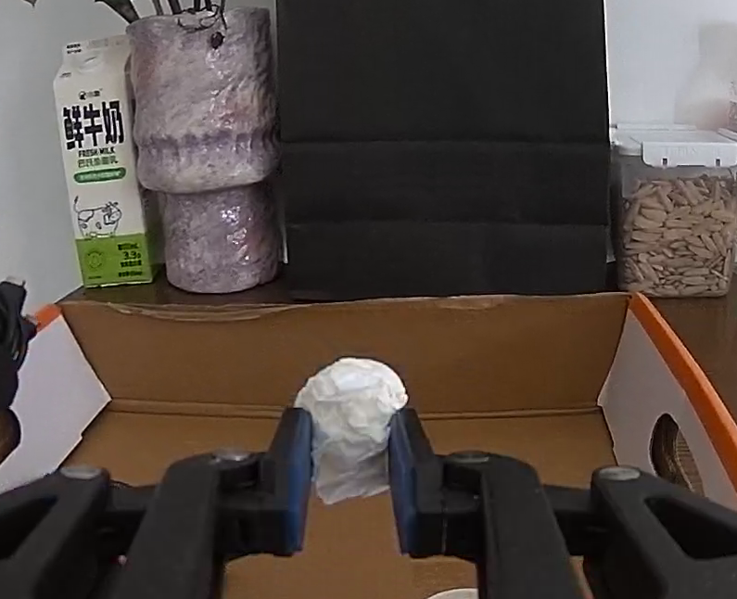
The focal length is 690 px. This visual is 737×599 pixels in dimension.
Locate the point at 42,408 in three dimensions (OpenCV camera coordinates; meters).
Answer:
(-0.175, 0.061, 0.340)

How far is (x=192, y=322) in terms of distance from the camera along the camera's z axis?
375 mm

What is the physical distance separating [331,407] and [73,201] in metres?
0.545

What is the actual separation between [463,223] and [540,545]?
1.525 feet

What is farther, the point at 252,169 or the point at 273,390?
the point at 252,169

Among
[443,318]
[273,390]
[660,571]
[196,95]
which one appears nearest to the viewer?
[660,571]

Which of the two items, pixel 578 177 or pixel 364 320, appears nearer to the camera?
pixel 364 320

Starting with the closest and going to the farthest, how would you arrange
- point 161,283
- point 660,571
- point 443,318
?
1. point 660,571
2. point 443,318
3. point 161,283

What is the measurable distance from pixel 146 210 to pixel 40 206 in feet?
0.706

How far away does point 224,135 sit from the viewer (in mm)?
540

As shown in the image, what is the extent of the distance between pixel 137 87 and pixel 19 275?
0.370m

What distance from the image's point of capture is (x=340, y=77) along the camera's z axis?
0.512 meters

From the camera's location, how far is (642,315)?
0.321 metres

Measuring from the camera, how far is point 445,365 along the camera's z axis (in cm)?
36.8

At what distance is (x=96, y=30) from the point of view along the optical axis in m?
0.647

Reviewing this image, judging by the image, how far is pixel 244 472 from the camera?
0.100 meters

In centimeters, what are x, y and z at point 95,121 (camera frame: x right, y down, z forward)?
(-24.9, -16.0, 57.9)

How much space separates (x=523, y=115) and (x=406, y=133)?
0.296 feet

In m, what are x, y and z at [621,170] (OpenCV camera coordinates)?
(0.191, -0.096, 0.490)

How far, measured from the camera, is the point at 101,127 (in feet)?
1.905

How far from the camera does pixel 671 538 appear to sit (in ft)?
0.260

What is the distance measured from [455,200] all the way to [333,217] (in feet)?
0.322

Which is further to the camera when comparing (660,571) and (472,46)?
(472,46)
